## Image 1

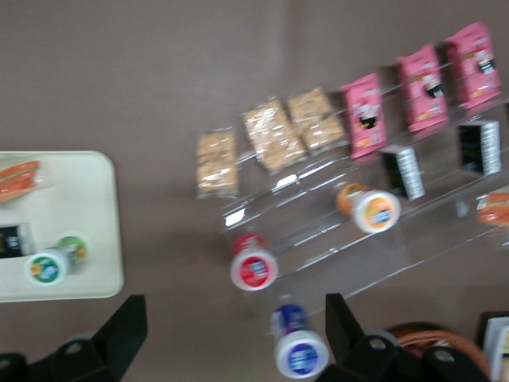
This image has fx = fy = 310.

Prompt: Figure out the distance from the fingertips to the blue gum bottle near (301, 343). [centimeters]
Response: 24.7 centimeters

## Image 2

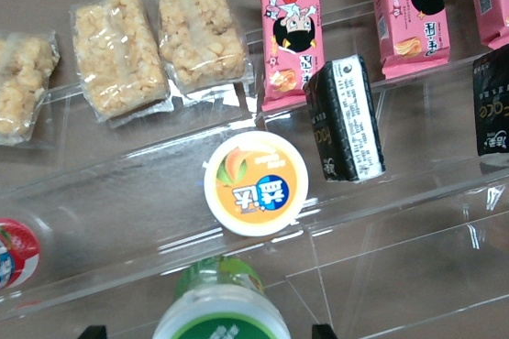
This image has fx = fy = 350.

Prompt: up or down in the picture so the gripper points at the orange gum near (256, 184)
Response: Up

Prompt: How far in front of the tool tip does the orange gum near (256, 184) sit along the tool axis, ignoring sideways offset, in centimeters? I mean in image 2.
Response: 3.5 centimeters

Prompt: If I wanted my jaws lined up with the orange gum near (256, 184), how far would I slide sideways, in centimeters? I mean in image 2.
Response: Right 2.0 centimeters

